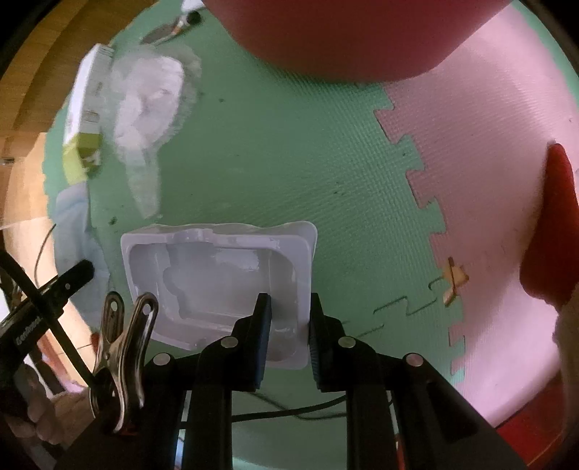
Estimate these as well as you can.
camera-to-white moulded plastic tray @ (x=217, y=278) distance ... 12.6 cm.
distance from camera to the spot at pixel (x=341, y=96) ... 14.8 cm.
depth of the spot at pixel (x=210, y=202) ... 18.2 cm.
depth gap the spot at pixel (x=289, y=211) vs the spot at pixel (x=172, y=303) ... 3.7 cm.
Euclidean the white moulded plastic tray @ (x=217, y=278)–the spot at pixel (x=448, y=131) ... 21.4 cm.
the spot at pixel (x=448, y=131) camera distance ... 13.6 cm.
